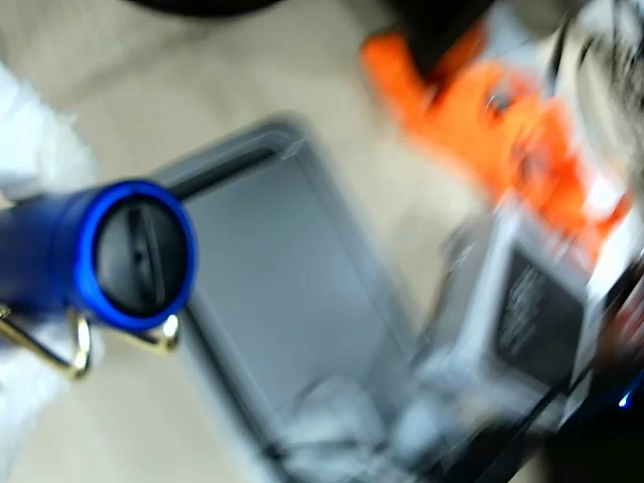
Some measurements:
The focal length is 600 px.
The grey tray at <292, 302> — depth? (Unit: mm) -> Depth: 262 millimetres.
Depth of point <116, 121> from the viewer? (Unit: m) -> It's 0.237 metres away.
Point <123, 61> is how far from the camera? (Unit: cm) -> Somewhere near 24.3 centimetres.
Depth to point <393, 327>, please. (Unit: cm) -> Depth: 27.7 centimetres.
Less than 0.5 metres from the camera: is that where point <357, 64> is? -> yes
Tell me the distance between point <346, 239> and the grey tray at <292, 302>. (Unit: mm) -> About 40 millimetres.
